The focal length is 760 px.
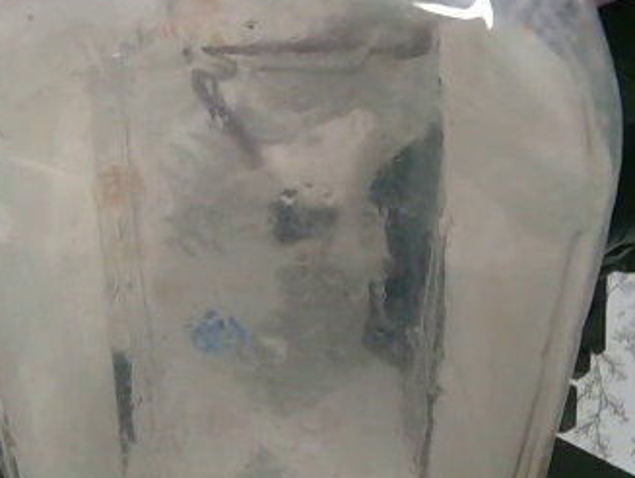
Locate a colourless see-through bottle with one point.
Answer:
[268, 193]

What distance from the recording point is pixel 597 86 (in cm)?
22.5

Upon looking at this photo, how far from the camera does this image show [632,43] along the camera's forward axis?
0.777ft

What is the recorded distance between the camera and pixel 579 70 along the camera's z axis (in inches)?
8.91

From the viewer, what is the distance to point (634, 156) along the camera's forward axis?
9.00 inches

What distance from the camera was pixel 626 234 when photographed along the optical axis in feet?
0.818
